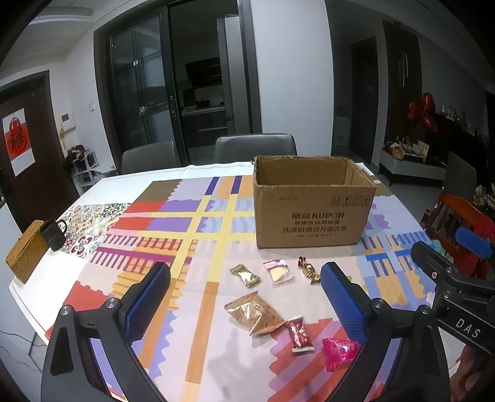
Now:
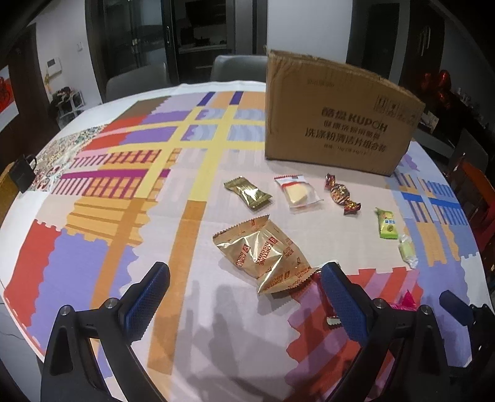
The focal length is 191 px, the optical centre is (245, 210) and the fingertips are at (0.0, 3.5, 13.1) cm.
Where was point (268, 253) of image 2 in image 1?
[254, 313]
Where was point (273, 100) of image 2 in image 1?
[258, 214]
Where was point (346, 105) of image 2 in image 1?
[309, 208]
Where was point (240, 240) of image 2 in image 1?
[240, 307]
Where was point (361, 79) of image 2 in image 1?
[318, 189]
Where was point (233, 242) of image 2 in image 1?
[236, 308]
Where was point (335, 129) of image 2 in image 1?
[303, 225]
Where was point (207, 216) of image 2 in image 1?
[220, 292]
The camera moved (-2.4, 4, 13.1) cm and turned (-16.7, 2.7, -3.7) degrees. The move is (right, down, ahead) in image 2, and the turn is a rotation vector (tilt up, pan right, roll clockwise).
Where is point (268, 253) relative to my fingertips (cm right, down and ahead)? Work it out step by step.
Same point in image 1: (254, 313)
Lens distortion: large, but it has little effect on this depth
Without the rotation = (254, 313) rotated by (16.7, -2.7, 3.7) degrees = (240, 249)
Parallax in x = 240 - 268 = -28 px
Pixels from centre = 240 - 245 = -5 px
Depth = (focal length * move right - pixels from centre * move ahead) / parallax = (191 * (-2.4) - (-5) * 13.1) / (-28) = (-458.4 - (-65.5)) / (-28) = -392.9 / (-28) = 14.0 cm
Right of the camera = (x - centre x) * depth / focal length = (268 - 245) * 14.0 / 191 = 1.7 cm
Down from the camera = (y - centre y) * depth / focal length = (253 - 210) * 14.0 / 191 = 3.2 cm
From the fingertips = (right, down, depth) - fingertips = (1.7, 3.2, 14.0) - (0.0, 3.5, 13.1) = (1.7, -0.3, 0.9) cm
Would closing now pinch that exact spot? maybe
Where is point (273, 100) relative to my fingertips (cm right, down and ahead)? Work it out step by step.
Same point in image 1: (258, 214)
Lens distortion: too large to triangulate
Depth ~ 19.8 cm
Right of the camera ~ 3.4 cm
Down from the camera ~ -13.1 cm
From the fingertips = (right, down, depth) - fingertips = (3.4, -13.1, 19.8) - (0.0, 3.5, 13.1) = (3.4, -16.6, 6.7) cm
Would closing now pinch that exact spot? no
